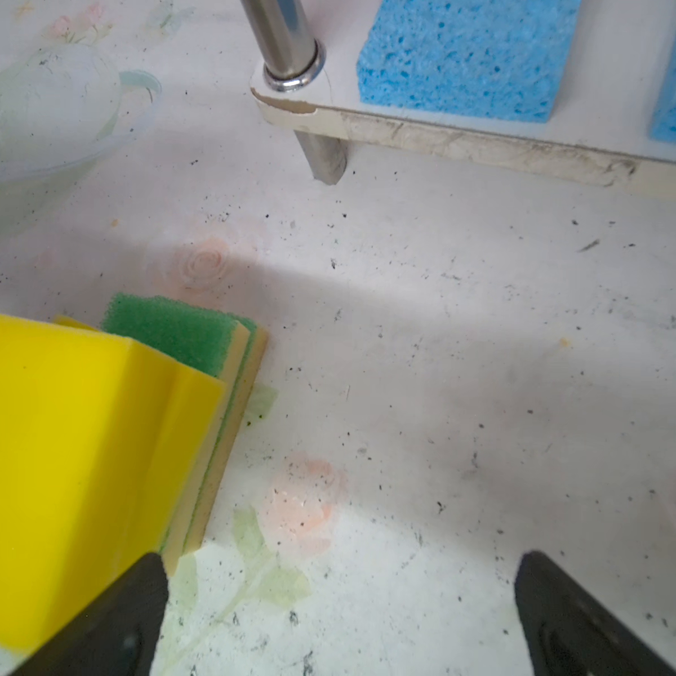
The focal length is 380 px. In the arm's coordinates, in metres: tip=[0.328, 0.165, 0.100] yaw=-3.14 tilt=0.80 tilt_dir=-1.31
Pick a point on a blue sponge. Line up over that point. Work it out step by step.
Blue sponge: pixel (462, 57)
Going straight down, the gripper lands at: (386, 530)
Gap right in the image ≈ 0.045 m
Gap up in the image ≈ 0.160 m
Image right, in the arm's axes = (cos(yaw), sin(yaw)) = (cos(-3.14), sin(-3.14)) = (-1.000, -0.002)
Image up, in the arm's axes = (-sin(yaw), cos(yaw)) = (0.002, -1.000)
Move = gap right × image right + gap up × image up = 0.045 × (-1.000, -0.002) + 0.160 × (0.002, -1.000) = (-0.045, -0.160) m
Goal = tip + move = (0.328, 0.165) + (-0.045, -0.160) = (0.283, 0.005) m
Length of the move = √((-0.045)² + (-0.160)²) = 0.166 m
Lined up to begin with (within 0.02 m)? 0.166 ≥ 0.02, so no
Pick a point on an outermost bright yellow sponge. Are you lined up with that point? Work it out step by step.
Outermost bright yellow sponge: pixel (8, 524)
Going straight down, the gripper lands at: (386, 530)
Gap right in the image ≈ -0.091 m
Gap up in the image ≈ 0.010 m
Image right, in the arm's axes = (cos(yaw), sin(yaw)) = (cos(-3.14), sin(-3.14)) = (-1.000, -0.002)
Image up, in the arm's axes = (-sin(yaw), cos(yaw)) = (0.002, -1.000)
Move = gap right × image right + gap up × image up = -0.091 × (-1.000, -0.002) + 0.010 × (0.002, -1.000) = (0.091, -0.010) m
Goal = tip + move = (0.328, 0.165) + (0.091, -0.010) = (0.419, 0.155) m
Length of the move = √(0.091² + (-0.010)²) = 0.092 m
Lined up (within 0.02 m)? 0.092 ≥ 0.02, so no
